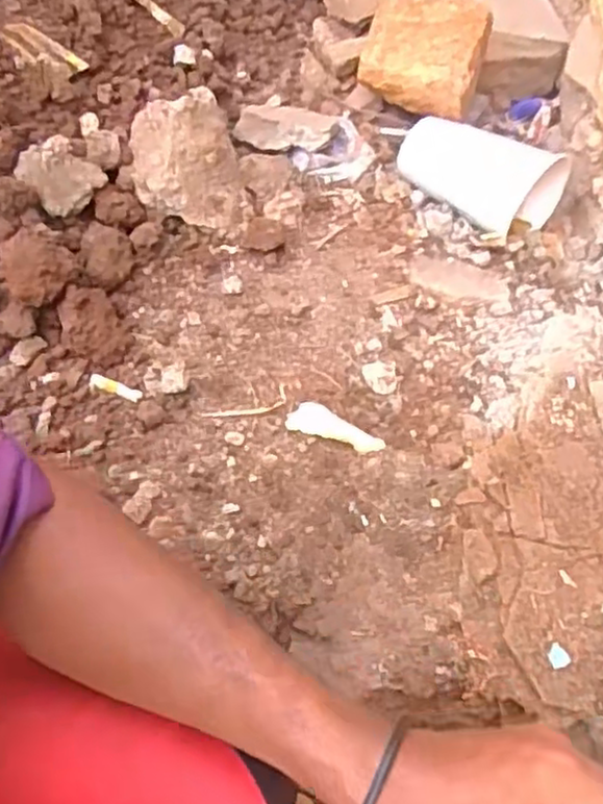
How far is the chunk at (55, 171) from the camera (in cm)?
59.0
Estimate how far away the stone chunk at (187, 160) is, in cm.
63.6
